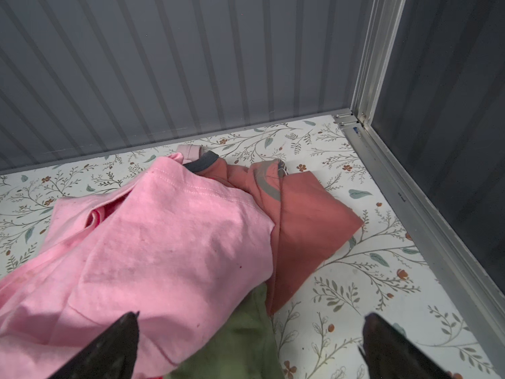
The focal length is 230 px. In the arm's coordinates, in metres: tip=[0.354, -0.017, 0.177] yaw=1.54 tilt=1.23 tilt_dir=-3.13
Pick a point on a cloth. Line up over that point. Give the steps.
Cloth: at (233, 370)
Where the gripper would land: (264, 371)
Error right in the image: about -0.023 m
Error up in the image: about -0.001 m
Image right, in the arm's axes = (cos(yaw), sin(yaw)) = (cos(1.54), sin(1.54)) = (0.031, 1.000)
Image up, in the arm's axes = (-sin(yaw), cos(yaw)) = (-1.000, 0.031)
Move = error right * image right + error up * image up = -0.023 * (0.031, 1.000) + (-0.001) * (-1.000, 0.031) = (0.000, -0.023) m
New position = tip + move = (0.354, -0.017) + (0.000, -0.023) = (0.354, -0.040) m
Distance to move = sqrt(0.000^2 + (-0.023)^2) = 0.023 m
Lined up to begin with (within 0.02 m)? 0.023 >= 0.02, so no
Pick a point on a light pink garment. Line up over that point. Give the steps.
Light pink garment: at (161, 249)
Where the gripper would land: (264, 371)
Error right in the image: about -0.079 m
Error up in the image: about 0.072 m
Image right, in the arm's axes = (cos(yaw), sin(yaw)) = (cos(1.54), sin(1.54)) = (0.031, 1.000)
Image up, in the arm's axes = (-sin(yaw), cos(yaw)) = (-1.000, 0.031)
Move = error right * image right + error up * image up = -0.079 * (0.031, 1.000) + 0.072 * (-1.000, 0.031) = (-0.074, -0.077) m
New position = tip + move = (0.354, -0.017) + (-0.074, -0.077) = (0.280, -0.094) m
Distance to move = sqrt((-0.074)^2 + (-0.077)^2) = 0.107 m
Lined up to begin with (within 0.02 m)? 0.107 >= 0.02, so no
